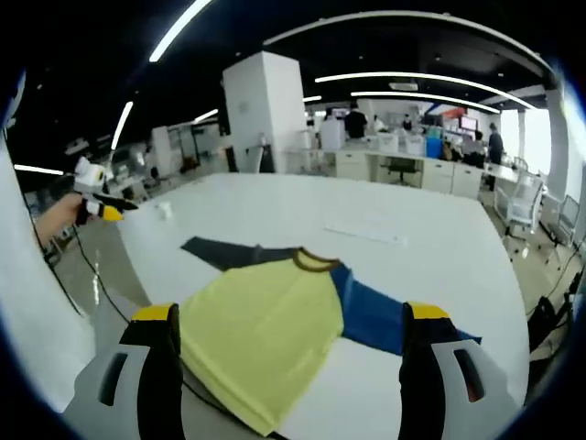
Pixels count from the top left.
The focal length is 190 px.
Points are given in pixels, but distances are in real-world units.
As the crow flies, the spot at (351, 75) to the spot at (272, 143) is 339 cm.
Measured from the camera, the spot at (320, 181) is 122 cm away.
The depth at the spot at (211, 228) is 79 cm.
